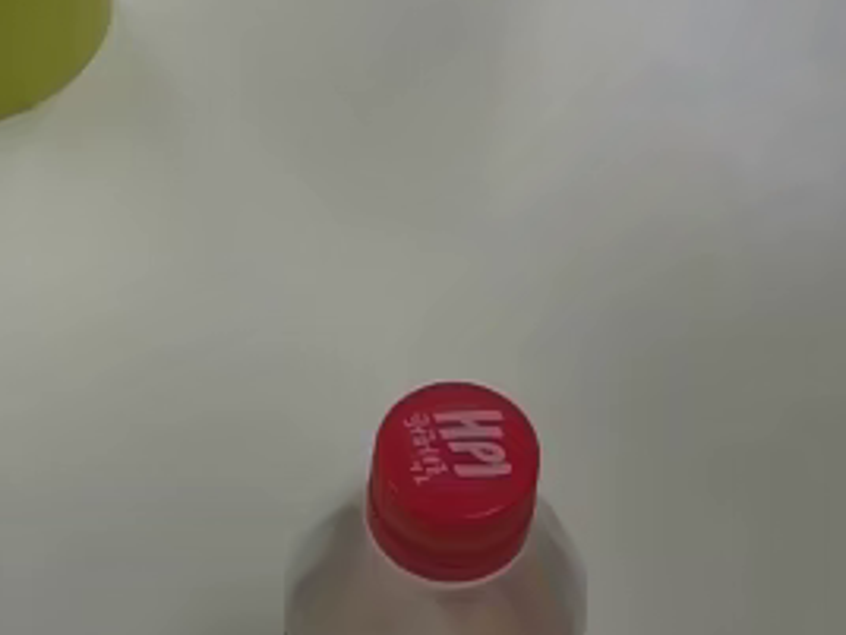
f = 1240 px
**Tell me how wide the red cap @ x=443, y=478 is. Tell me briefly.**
It measures about 2.9 centimetres.

